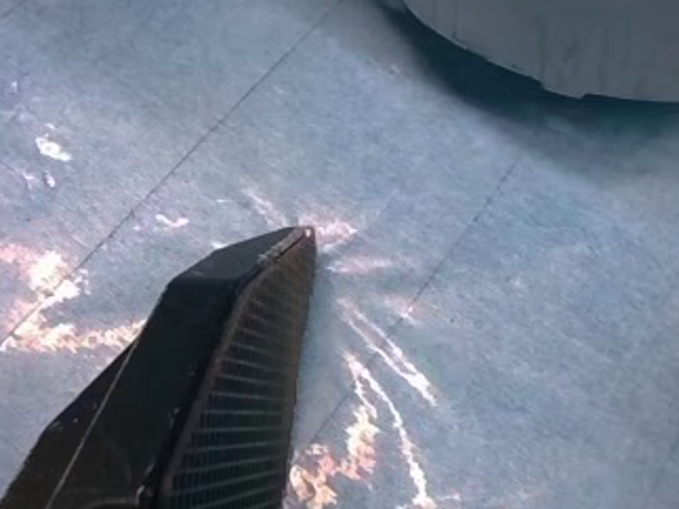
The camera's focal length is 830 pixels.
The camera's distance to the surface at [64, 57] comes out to 129 millimetres.
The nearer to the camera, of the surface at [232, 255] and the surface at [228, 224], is the surface at [232, 255].
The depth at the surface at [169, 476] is 64 millimetres.
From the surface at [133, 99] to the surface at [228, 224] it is 26 millimetres.
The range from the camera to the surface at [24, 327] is 111 millimetres.
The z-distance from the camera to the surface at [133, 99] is 126 millimetres.
